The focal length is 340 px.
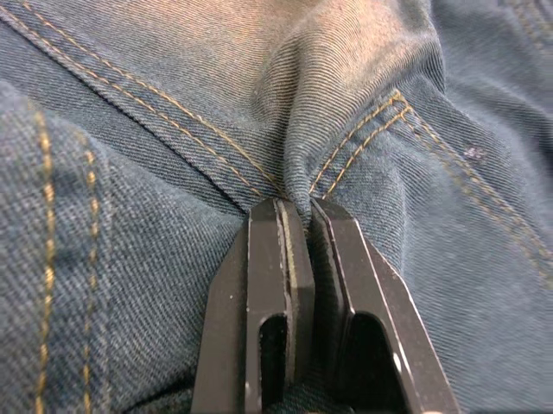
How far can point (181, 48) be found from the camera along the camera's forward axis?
0.366ft

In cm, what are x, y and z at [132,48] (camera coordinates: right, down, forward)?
(-4.3, -4.8, 10.3)

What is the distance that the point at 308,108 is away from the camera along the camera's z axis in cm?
9.3

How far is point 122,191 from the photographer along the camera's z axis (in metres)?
0.068

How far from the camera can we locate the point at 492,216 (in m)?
0.114

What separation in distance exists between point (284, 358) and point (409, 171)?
0.074 meters

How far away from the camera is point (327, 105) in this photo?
0.095 meters

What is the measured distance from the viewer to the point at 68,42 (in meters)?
0.097

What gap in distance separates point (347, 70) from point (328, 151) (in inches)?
1.00

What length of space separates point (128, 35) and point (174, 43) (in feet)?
0.046

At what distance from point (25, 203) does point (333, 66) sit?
3.25 inches

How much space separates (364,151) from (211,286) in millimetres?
65

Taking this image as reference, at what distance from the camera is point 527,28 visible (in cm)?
15.2

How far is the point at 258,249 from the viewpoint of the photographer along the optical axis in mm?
69

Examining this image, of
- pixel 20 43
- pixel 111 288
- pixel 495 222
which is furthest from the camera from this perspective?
pixel 495 222

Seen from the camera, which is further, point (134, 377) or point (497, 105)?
point (497, 105)

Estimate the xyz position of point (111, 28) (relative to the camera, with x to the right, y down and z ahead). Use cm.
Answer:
(-4.9, -5.4, 10.3)

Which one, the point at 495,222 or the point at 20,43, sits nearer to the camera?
the point at 20,43

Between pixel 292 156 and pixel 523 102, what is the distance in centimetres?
11.2

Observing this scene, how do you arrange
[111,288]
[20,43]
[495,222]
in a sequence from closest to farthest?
1. [111,288]
2. [20,43]
3. [495,222]

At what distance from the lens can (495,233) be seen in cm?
11.2

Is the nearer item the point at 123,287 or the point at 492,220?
the point at 123,287

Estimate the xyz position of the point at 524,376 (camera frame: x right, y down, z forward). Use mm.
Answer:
(72, 49, 96)
